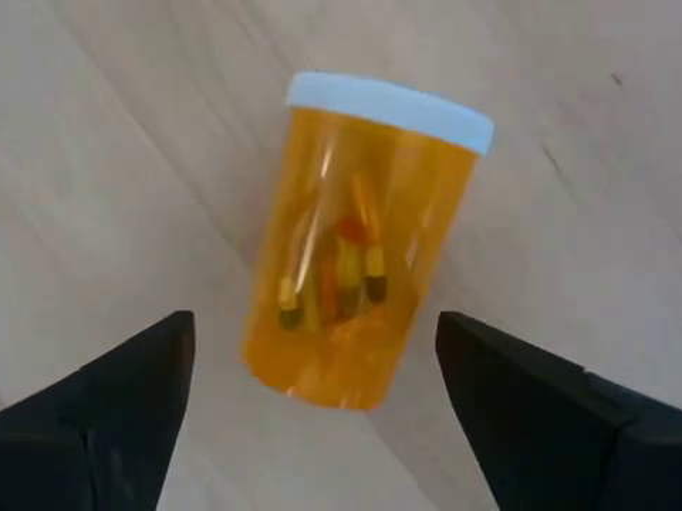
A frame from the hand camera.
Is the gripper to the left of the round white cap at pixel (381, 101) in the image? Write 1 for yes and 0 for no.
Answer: 1
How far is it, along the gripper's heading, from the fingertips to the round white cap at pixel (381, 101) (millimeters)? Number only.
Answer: 12
